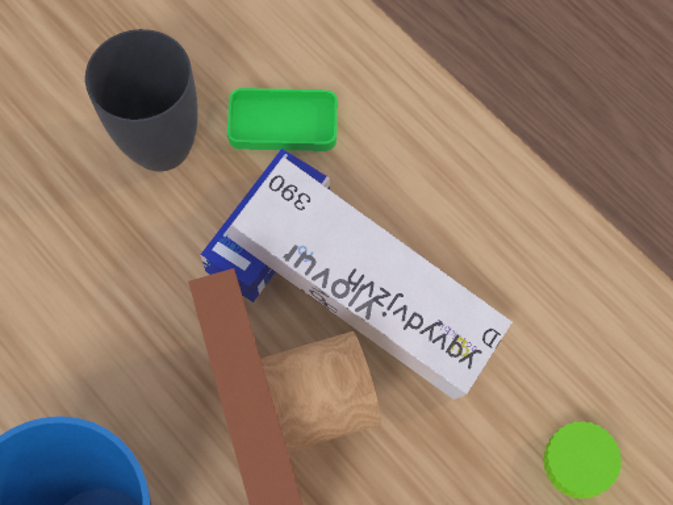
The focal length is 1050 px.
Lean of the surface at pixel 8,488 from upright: 7 deg
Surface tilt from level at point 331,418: 50 deg
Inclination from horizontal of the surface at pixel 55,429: 82 deg
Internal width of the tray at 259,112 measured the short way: 0.034 m
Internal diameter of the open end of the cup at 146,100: 0.056 m
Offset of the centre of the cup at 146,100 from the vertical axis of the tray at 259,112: 0.077 m
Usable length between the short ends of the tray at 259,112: 0.064 m
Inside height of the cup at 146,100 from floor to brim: 0.077 m
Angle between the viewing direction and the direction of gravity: 21 deg
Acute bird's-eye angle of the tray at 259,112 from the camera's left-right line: 1 deg
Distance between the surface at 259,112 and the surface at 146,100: 0.070 m
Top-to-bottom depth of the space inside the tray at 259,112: 0.008 m
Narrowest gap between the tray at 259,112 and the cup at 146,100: 0.019 m
